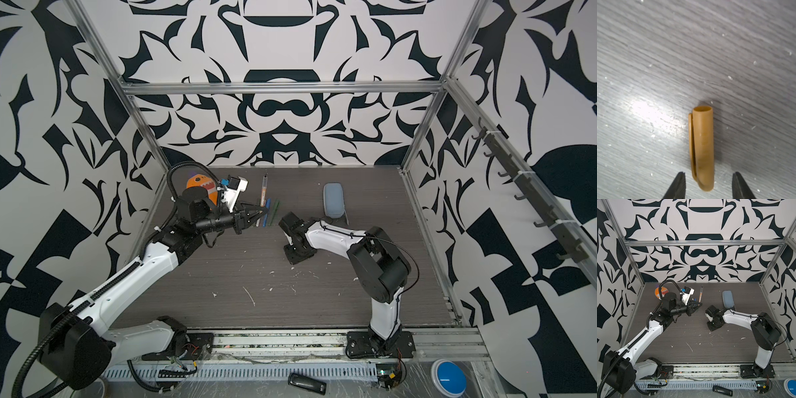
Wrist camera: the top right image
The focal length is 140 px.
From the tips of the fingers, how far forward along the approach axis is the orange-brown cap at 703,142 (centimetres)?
0.5 cm forward.
